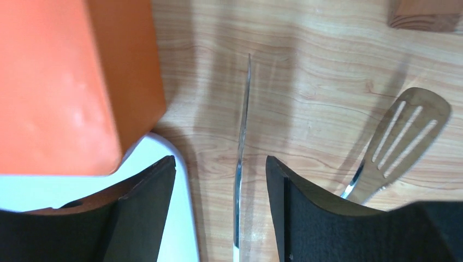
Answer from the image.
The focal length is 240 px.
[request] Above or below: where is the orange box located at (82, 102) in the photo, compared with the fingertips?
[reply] Above.
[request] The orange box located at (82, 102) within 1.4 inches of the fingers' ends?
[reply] Nope.
